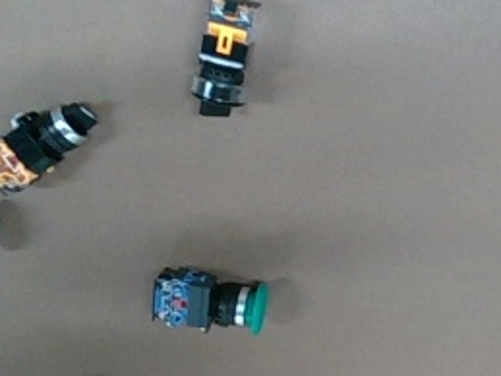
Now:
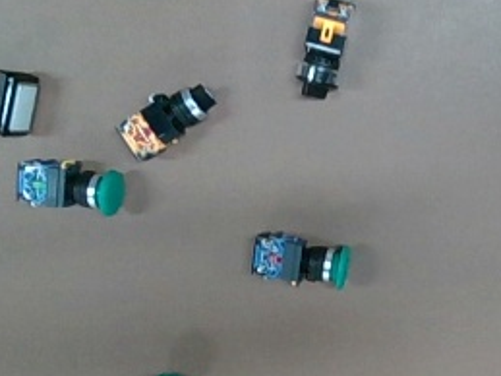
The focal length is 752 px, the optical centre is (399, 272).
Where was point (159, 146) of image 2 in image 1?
[30, 177]
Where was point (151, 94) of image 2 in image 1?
[16, 113]
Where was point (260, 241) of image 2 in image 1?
[160, 283]
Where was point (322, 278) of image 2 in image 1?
[235, 322]
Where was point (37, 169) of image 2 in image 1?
out of view
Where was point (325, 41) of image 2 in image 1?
[224, 52]
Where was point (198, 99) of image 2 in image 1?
[73, 121]
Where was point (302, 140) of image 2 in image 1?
[205, 163]
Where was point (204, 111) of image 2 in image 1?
[81, 134]
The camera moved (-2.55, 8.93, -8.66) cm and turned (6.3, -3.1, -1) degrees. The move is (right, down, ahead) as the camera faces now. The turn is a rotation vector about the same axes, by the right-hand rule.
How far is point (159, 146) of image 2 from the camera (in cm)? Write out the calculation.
In image 1: (30, 177)
Lens distortion: small
With the camera's turn undone = (30, 177) rotated by (-6.3, 3.1, 1) degrees = (83, 256)
Disparity in y = 256 - 146 = 110 px
Pixels from centre = 256 - 272 = -16 px
Depth = (focal length * move down - pixels from centre * move ahead) / disparity = (752 * 8.93 - (-16) * (-8.66)) / 110 = (6715.36 - 138.56) / 110 = 6576.8 / 110 = 59.8 cm
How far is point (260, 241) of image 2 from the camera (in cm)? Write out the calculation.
In image 1: (160, 283)
Lens distortion: small
With the camera's turn undone = (160, 283) rotated by (-6.3, 3.1, 1) degrees = (202, 362)
Disparity in y = 362 - 241 = 121 px
Pixels from centre = 362 - 272 = 90 px
Depth = (focal length * move down - pixels from centre * move ahead) / disparity = (752 * 8.93 - 90 * (-8.66)) / 121 = (6715.36 - (-779.4)) / 121 = 7494.76 / 121 = 61.9 cm
